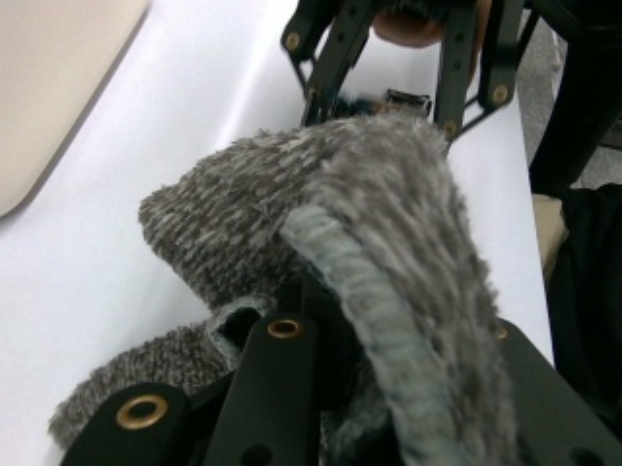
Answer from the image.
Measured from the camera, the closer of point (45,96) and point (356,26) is point (356,26).
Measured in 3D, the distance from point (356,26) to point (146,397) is 0.15 m.
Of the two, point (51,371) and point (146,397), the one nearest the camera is point (146,397).
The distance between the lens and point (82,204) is 0.24 m.
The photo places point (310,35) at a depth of 0.17 m.
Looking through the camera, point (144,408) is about 0.06 m away.
